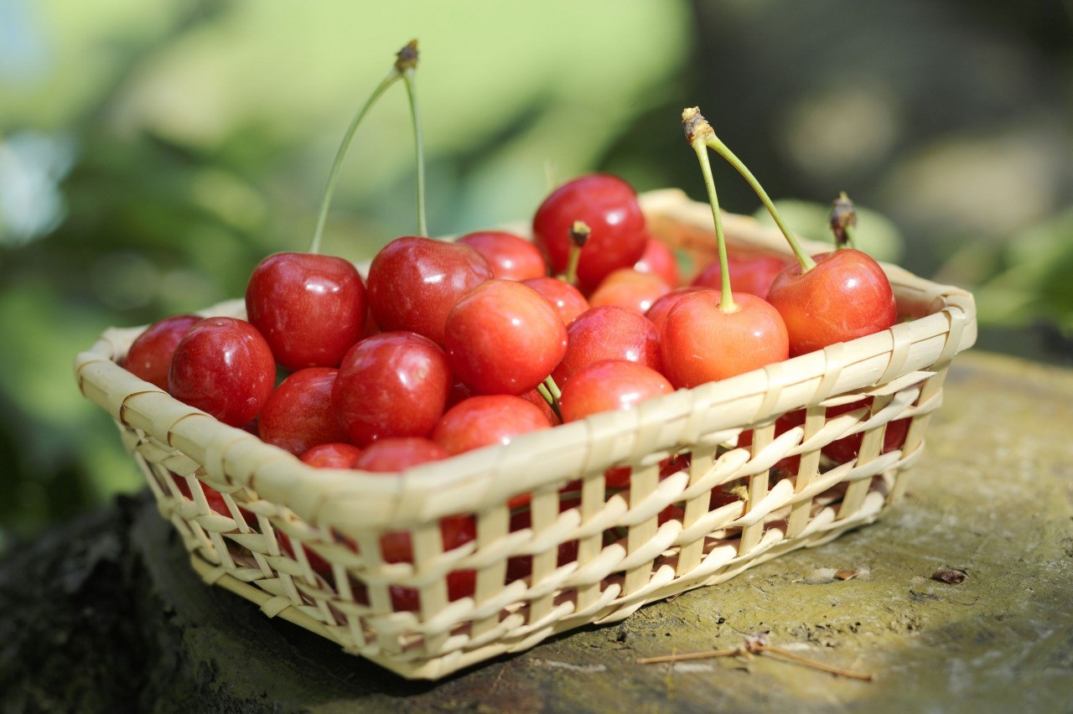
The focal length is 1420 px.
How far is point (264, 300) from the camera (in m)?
0.283
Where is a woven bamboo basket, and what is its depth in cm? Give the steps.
Pixel: (564, 479)
Edges: (184, 544), (925, 421)
Size in pixels = √((925 - 184)² + (544 - 421)²) = 751 px
True size ≈ 13.0 cm
Depth = focal length · true size / size in pixels = 1420 · 13.0 / 751 = 24.6 cm
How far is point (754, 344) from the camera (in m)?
0.264
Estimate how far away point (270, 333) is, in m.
0.285
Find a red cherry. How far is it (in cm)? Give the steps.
Pixel: (832, 300)
Edges: (779, 312), (889, 288)
Size in pixels = √((889 - 779)² + (312 - 288)²) = 113 px
True size ≈ 2.2 cm
Depth = focal length · true size / size in pixels = 1420 · 2.2 / 113 = 27.6 cm
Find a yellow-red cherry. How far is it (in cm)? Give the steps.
Pixel: (503, 338)
Edges: (443, 345), (566, 330)
Size in pixels = √((566 - 443)² + (345 - 330)²) = 124 px
True size ≈ 2.2 cm
Depth = focal length · true size / size in pixels = 1420 · 2.2 / 124 = 25.2 cm
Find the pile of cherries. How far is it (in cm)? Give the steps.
Pixel: (500, 340)
Edges: (141, 377), (886, 281)
Size in pixels = √((886 - 141)² + (377 - 281)²) = 751 px
True size ≈ 14.4 cm
Depth = focal length · true size / size in pixels = 1420 · 14.4 / 751 = 27.2 cm
